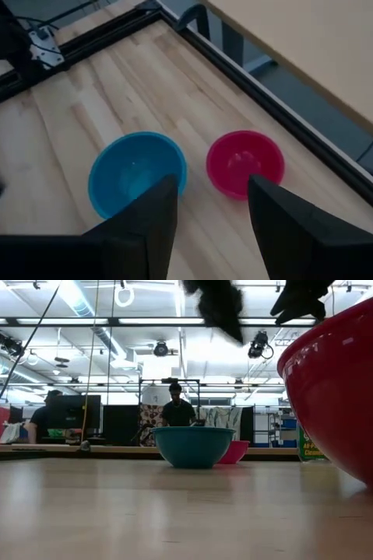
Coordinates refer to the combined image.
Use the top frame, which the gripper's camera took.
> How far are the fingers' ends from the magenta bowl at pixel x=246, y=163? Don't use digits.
thirteen inches
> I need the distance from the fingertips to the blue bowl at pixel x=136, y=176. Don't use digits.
fourteen inches
